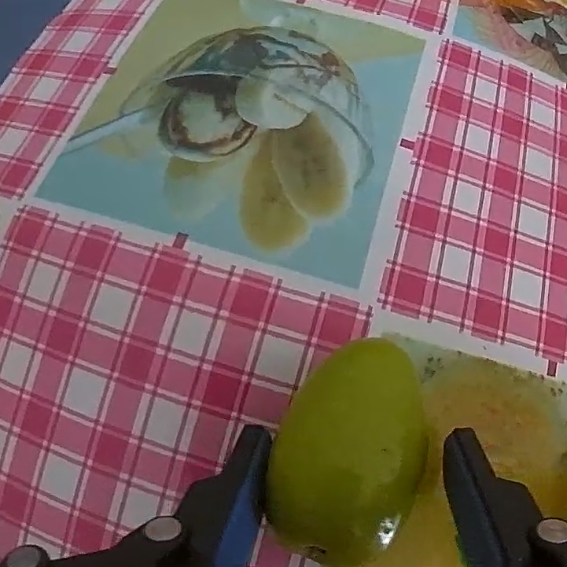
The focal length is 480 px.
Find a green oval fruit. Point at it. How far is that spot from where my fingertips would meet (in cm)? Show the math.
Where the fingertips would meet: at (353, 436), depth ≈ 13.1 cm
Green oval fruit: at (351, 443), depth ≈ 10.1 cm
Ahead = object depth − fingertip depth = 10.1 − 13.1 = -3.0 cm
Right of the fingertips ≈ 0.0 cm
Down from the fingertips ≈ -0.6 cm
Distance = √(ahead² + right² + down²) = √((-3.0)² + 0.0² + (-0.6)²) = 3.1 cm
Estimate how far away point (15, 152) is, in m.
0.138
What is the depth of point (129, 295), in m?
0.132
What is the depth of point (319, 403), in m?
0.107
